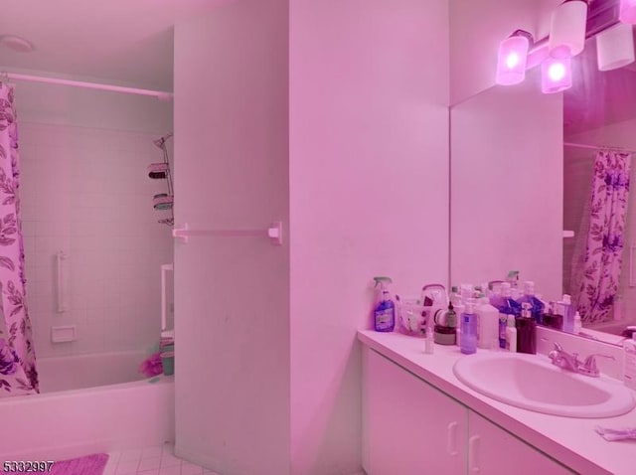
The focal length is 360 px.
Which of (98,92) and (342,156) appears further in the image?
(98,92)

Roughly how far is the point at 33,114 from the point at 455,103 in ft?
8.99

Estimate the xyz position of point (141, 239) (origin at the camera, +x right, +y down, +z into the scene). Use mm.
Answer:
(-1356, 19, 2750)

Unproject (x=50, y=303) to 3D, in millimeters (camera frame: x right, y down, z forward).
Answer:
(-1889, 466, 2523)

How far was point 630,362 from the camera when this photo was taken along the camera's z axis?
3.25ft

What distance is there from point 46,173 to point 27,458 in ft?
5.81

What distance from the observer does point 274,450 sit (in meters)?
1.53

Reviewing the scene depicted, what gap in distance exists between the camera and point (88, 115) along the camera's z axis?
8.54 ft

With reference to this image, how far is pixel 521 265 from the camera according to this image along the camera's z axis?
146cm

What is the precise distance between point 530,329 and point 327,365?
802 mm

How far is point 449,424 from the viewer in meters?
1.07

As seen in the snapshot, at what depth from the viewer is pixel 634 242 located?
42.4 inches

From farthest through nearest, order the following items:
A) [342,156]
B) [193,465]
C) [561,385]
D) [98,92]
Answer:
[98,92] → [193,465] → [342,156] → [561,385]

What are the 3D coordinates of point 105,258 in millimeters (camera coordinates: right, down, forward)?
(-1570, 158, 2648)

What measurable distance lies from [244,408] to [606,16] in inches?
78.9

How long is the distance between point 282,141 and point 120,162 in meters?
1.82

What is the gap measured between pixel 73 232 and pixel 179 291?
1.25 meters

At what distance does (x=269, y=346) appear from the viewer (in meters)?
1.55

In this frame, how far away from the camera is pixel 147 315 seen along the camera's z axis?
9.07 feet

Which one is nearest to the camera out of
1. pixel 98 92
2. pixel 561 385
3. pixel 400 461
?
pixel 561 385

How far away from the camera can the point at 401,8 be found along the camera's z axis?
1.67 metres

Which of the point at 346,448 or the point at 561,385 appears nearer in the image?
the point at 561,385

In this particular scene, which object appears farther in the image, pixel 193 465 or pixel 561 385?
pixel 193 465
